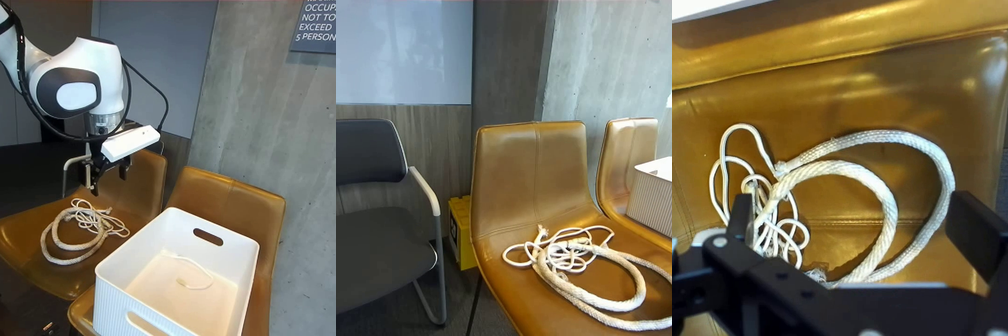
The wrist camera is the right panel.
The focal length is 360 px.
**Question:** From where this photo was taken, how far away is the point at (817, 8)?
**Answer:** Its depth is about 35.8cm.

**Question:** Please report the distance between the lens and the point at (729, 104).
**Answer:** The camera is 41.7cm from the point at (729, 104).

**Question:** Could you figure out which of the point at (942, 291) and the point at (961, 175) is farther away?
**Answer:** I think the point at (961, 175).

